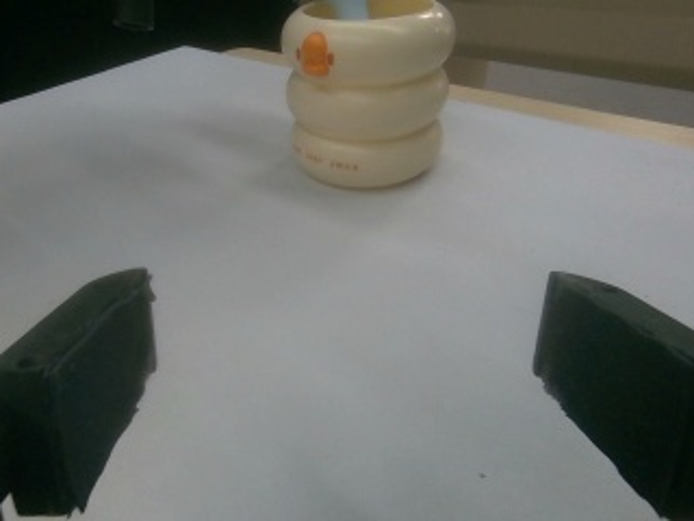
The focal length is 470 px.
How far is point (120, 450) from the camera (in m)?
0.172
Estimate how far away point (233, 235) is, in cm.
27.4
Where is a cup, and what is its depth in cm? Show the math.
Pixel: (369, 92)
Opposite edges: (287, 94), (447, 94)
Size in pixels = 447 - 287 = 160 px
True size: about 9.6 cm
Depth = focal length * true size / size in pixels = 470 * 9.6 / 160 = 28.2 cm
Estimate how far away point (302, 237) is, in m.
0.269
